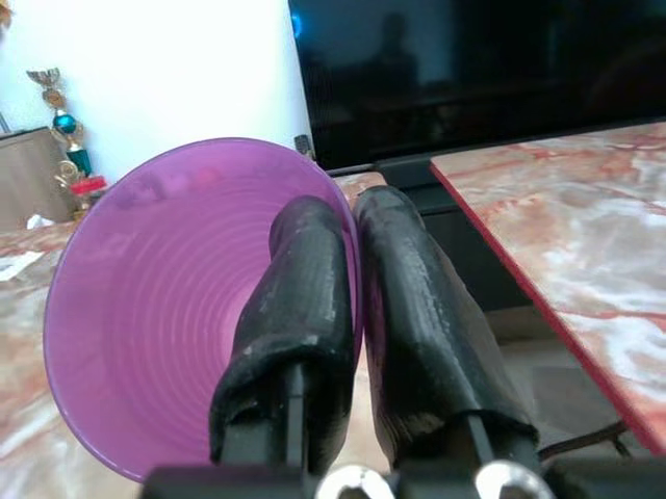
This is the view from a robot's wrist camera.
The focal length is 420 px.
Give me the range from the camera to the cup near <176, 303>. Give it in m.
0.13 meters.
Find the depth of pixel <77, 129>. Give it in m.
1.34 meters.
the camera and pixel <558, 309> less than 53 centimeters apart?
Yep.
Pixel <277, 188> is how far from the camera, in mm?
115 millimeters.
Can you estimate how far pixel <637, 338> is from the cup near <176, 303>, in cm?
32 centimeters.
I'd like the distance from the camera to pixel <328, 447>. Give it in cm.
7 centimeters.
